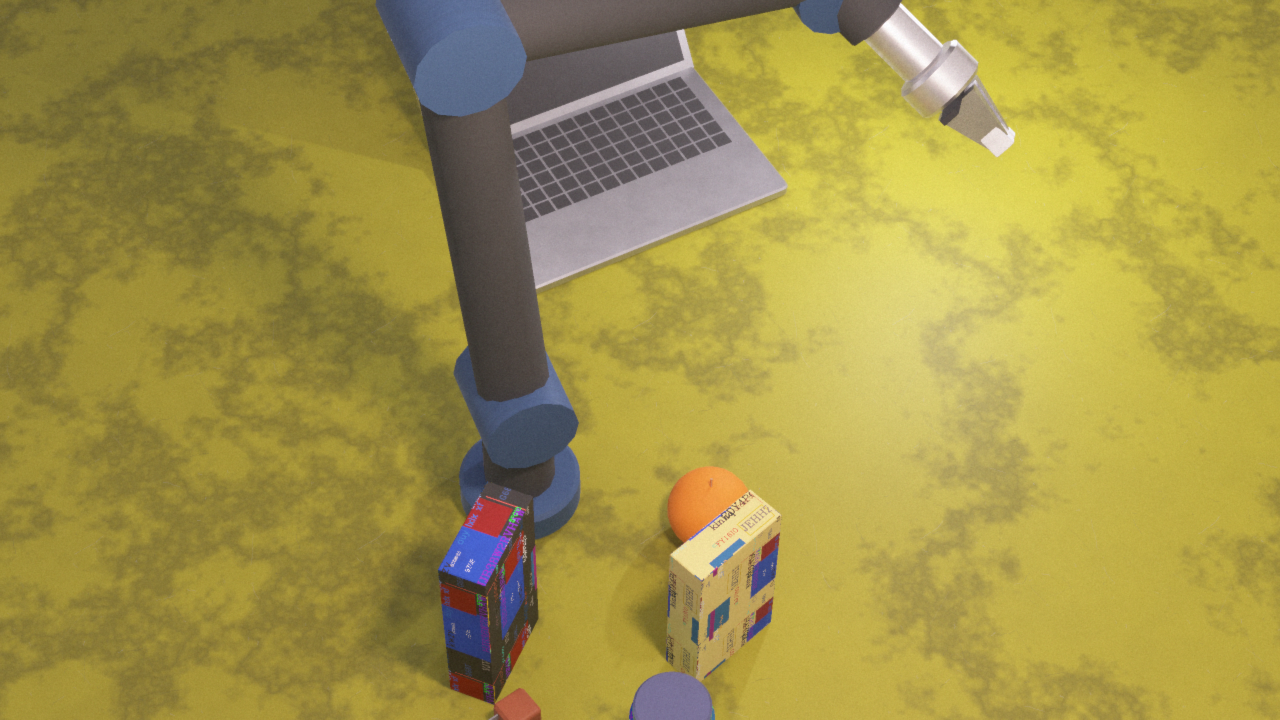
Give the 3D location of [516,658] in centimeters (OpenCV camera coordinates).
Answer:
(-10.8, 26.2, 198.1)

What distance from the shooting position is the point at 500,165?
1.717 meters

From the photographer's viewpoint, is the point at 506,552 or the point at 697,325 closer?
the point at 506,552

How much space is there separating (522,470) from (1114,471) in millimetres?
561

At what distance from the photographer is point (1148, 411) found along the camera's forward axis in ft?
7.118

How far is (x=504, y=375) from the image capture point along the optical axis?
6.264 ft

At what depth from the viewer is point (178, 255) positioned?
2284 millimetres

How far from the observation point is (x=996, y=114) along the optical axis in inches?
77.81

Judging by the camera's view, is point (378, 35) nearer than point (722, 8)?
No

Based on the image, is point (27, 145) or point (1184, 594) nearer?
point (1184, 594)

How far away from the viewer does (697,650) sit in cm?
192.6

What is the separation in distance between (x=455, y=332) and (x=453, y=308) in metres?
0.031

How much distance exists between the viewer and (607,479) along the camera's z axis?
6.929 ft

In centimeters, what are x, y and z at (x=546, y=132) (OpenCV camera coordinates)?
(-9.9, -24.0, 238.1)

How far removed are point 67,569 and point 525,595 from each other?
43.0 cm

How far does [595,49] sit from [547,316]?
332mm

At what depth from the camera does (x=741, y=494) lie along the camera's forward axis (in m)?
2.027

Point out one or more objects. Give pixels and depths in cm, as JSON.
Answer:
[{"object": "box", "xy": [722, 586], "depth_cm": 188.3}]
